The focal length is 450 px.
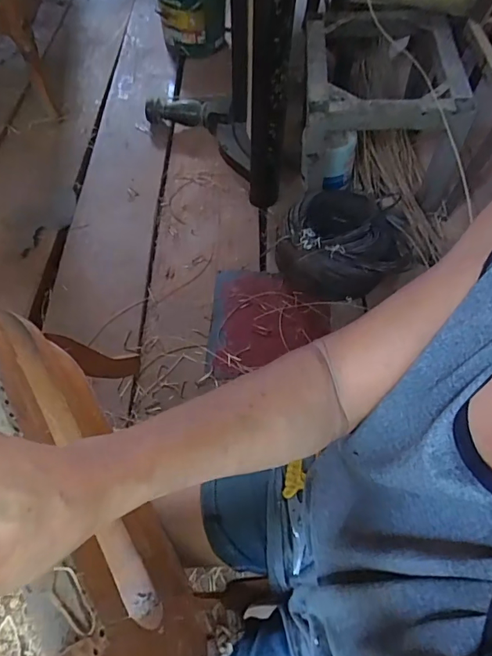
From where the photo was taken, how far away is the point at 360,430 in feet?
1.278

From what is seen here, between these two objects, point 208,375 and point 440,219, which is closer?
point 208,375

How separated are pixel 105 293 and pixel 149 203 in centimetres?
33.8

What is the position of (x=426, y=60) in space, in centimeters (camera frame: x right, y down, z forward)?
(58.2, -86.5, 143.3)

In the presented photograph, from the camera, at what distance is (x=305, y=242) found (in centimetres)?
111.1

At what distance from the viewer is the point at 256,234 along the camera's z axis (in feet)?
4.192

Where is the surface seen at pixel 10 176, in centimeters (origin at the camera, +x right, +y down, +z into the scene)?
(-67.0, -43.0, 128.0)

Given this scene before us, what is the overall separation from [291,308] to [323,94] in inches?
20.69

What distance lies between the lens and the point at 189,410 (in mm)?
307

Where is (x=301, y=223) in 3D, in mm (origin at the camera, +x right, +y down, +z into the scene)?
(139, -262, 1125)

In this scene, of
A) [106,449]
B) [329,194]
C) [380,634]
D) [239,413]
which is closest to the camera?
[106,449]

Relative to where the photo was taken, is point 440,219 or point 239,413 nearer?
point 239,413

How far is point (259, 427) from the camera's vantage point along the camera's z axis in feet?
1.066

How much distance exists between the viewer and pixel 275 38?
947 millimetres

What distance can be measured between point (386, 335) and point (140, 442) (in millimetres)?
185

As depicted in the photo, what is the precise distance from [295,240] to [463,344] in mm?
879

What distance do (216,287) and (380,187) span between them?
57.5 centimetres

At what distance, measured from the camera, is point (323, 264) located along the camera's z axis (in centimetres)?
109.8

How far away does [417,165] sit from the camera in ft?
4.596

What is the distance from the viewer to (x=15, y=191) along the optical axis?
1.291 metres

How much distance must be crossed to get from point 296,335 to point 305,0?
176.0 cm

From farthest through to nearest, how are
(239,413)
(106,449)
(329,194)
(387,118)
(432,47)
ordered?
(432,47) → (329,194) → (387,118) → (239,413) → (106,449)

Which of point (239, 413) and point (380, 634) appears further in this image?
point (380, 634)
